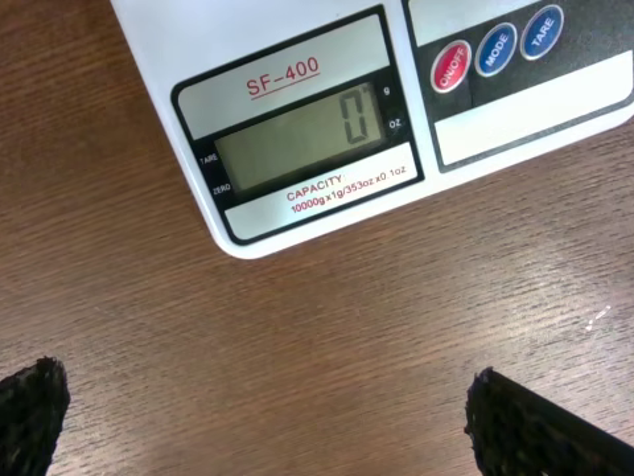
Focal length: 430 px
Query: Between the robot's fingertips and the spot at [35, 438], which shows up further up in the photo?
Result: the robot's fingertips
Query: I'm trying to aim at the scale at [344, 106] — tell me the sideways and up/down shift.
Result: right by 2.2 centimeters, then up by 5.0 centimeters
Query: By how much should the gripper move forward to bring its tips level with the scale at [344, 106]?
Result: 6.8 centimeters
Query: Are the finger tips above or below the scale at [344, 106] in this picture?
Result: below
